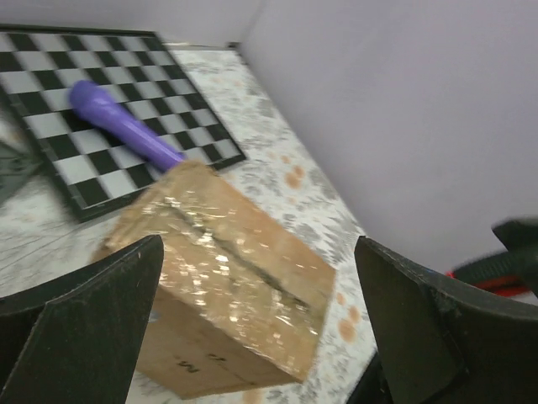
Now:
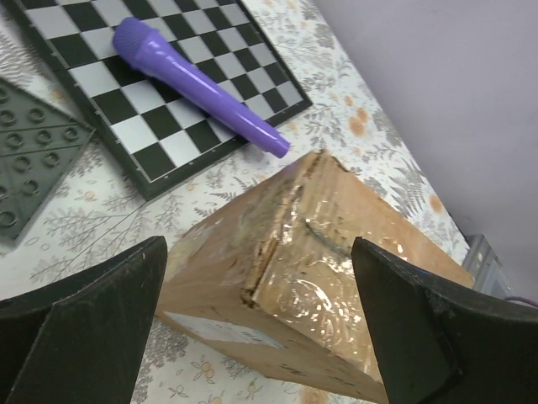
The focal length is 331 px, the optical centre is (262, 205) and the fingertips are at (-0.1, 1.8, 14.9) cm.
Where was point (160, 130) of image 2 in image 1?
[100, 168]
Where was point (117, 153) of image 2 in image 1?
[57, 183]
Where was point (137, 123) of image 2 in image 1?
[80, 161]
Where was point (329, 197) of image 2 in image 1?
[195, 190]
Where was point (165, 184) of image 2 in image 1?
[98, 212]
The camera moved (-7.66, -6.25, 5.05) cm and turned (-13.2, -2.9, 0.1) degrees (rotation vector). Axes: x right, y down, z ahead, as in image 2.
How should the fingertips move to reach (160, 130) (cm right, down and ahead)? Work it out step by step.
In image 1: (100, 168)
Lens distortion: small
With the camera's turn undone = (100, 168) rotated by (13.2, 2.9, -0.1) degrees = (112, 89)
Parallax in x = 112 − 160 = -48 px
Pixels from centre = 112 − 262 = -150 px
Depth = (focal length × move right − pixels from centre × move ahead) / parallax = (331 × (-7.66) − (-150) × 5.05) / (-48) = (-2535.46 − (-757.5)) / (-48) = -1777.96 / (-48) = 37.0 cm
Right of the camera = (x − centre x) × depth / focal length = (160 − 262) × 37.0 / 331 = -11.4 cm
Down from the camera = (y − centre y) × depth / focal length = (130 − 205) × 37.0 / 331 = -8.4 cm
From the fingertips = (right, down, depth) − fingertips = (-11.4, -8.4, 37.0) − (-0.1, 1.8, 14.9) = (-11.3, -10.2, 22.1) cm
Between the fingers? no
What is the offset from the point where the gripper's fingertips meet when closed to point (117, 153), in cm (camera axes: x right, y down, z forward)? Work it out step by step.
In image 1: (57, 183)
Lens distortion: small
With the camera's turn undone = (57, 183) rotated by (13.2, 2.9, -0.1) degrees = (71, 106)
Parallax in y = 106 − 153 = -47 px
Pixels from centre = 106 − 205 = -99 px
Depth = (focal length × move down − pixels from centre × move ahead) / parallax = (331 × (-6.25) − (-99) × 5.05) / (-47) = (-2068.75 − (-499.95)) / (-47) = -1568.8 / (-47) = 33.4 cm
Right of the camera ≈ -14.8 cm
Down from the camera ≈ -5.2 cm
From the fingertips = (right, down, depth) − fingertips = (-14.8, -5.2, 33.4) − (-0.1, 1.8, 14.9) = (-14.7, -7.0, 18.5) cm
Between the fingers? no
